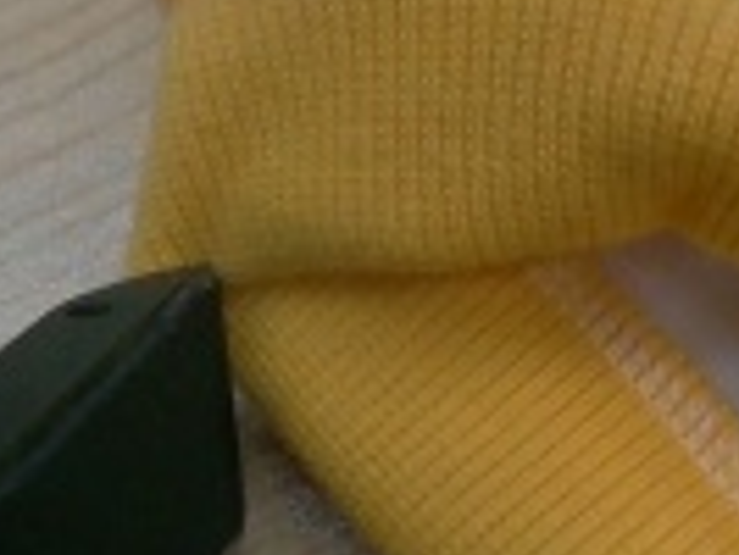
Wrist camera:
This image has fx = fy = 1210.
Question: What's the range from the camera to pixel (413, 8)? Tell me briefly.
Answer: Roughly 0.070 m.

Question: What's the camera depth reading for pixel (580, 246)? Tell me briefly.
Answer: Around 0.072 m.

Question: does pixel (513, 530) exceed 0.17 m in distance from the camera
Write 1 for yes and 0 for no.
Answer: 0

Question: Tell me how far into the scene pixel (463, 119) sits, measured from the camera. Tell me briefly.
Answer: I'd estimate 0.070 m.

